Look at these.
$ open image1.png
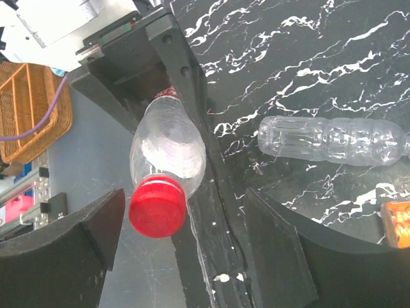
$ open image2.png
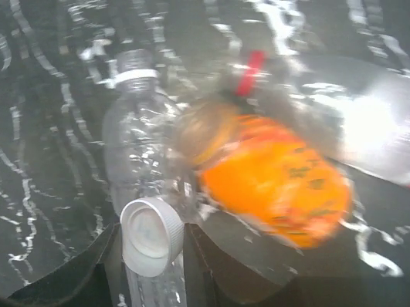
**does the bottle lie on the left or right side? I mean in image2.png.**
Right.

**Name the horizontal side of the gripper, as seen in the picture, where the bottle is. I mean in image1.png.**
Right.

